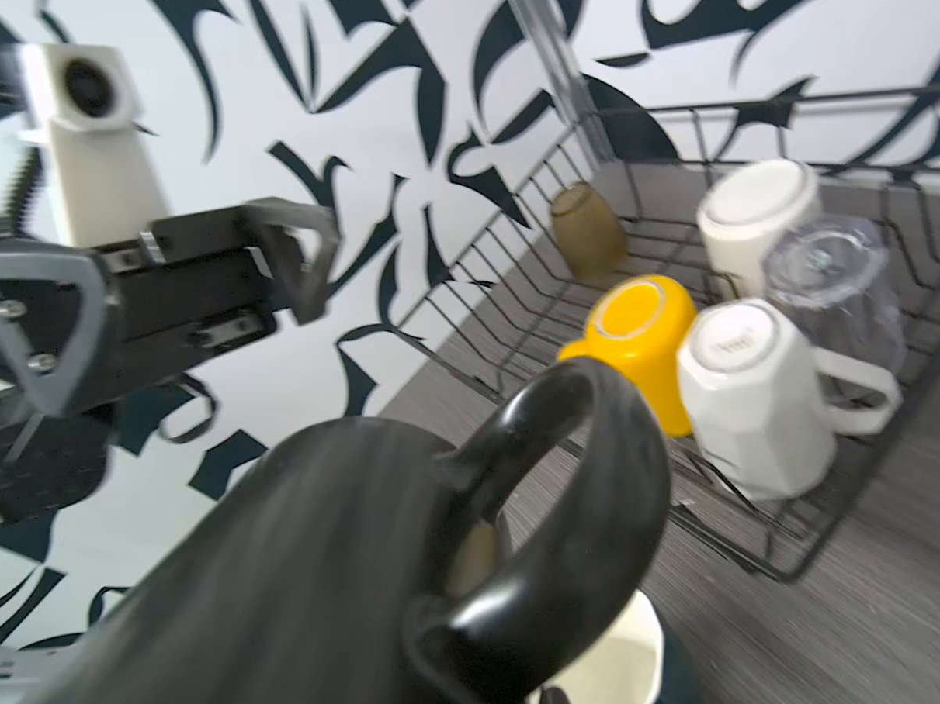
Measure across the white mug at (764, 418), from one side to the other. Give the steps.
True span ~ 9.2 cm
Edge pixels: (730, 480), (808, 342)
Span in the image = sqrt((808 - 730)**2 + (480 - 342)**2) = 159 px
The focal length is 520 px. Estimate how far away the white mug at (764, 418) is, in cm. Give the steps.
Distance = focal length * true span / span in the image = 520 * 9.2 / 159 = 30.1 cm
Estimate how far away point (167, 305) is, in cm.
25.8
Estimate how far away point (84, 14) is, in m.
0.468
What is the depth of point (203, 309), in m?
0.272
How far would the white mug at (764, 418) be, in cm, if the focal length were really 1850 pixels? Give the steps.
Distance = focal length * true span / span in the image = 1850 * 9.2 / 159 = 107.0 cm
